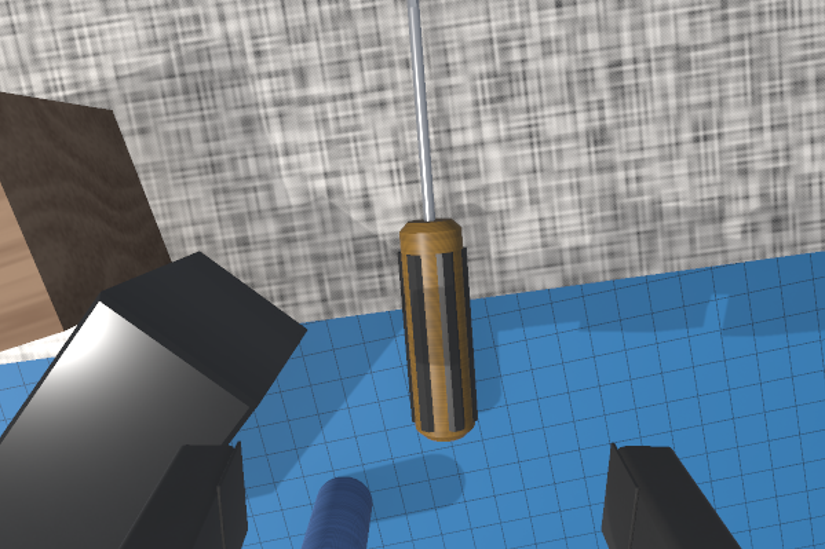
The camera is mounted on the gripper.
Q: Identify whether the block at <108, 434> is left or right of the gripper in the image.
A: Left
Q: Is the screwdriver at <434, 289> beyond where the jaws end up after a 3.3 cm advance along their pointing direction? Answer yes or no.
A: Yes
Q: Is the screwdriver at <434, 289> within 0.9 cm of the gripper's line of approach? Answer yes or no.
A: No
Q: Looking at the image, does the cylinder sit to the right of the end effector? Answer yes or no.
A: No
